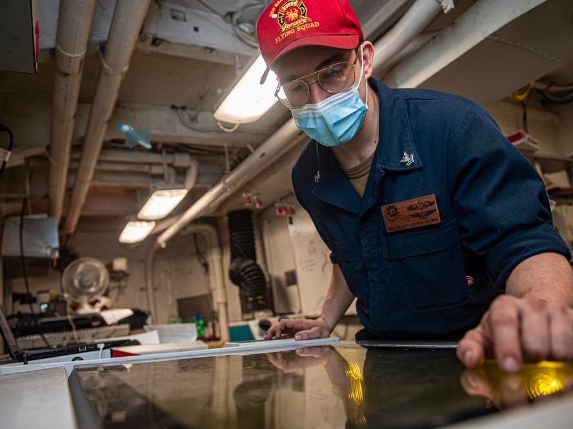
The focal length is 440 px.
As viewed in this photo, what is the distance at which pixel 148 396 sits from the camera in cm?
58

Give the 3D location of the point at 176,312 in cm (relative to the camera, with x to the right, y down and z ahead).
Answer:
(-200, 179, 794)

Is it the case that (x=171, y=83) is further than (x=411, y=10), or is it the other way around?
(x=171, y=83)

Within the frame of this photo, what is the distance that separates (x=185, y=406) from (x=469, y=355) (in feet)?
1.06

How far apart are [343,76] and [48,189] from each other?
171 inches

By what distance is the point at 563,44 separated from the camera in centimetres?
237

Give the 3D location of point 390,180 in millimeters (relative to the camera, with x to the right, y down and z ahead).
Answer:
(275, -90, 1163)

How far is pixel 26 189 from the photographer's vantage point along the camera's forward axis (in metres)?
4.35

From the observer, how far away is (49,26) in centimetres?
227

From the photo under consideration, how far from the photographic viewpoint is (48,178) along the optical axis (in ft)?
15.8

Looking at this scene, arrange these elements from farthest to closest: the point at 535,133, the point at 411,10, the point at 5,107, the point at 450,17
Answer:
the point at 535,133 > the point at 5,107 > the point at 450,17 > the point at 411,10

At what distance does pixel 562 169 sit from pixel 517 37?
2.55m

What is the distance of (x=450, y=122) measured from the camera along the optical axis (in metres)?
1.06

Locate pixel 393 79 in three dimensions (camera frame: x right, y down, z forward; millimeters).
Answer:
(720, -906, 2932)

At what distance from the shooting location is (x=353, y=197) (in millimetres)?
1232

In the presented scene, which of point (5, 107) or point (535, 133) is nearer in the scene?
point (5, 107)

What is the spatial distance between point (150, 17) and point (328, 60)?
1799 millimetres

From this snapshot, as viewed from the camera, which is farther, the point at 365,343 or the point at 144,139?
the point at 144,139

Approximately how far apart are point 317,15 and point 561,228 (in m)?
4.00

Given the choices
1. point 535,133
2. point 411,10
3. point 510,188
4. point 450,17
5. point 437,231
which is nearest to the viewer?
point 510,188

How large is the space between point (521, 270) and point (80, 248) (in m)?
7.69

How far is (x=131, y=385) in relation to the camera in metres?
0.68

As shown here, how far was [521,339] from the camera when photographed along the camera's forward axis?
45 centimetres
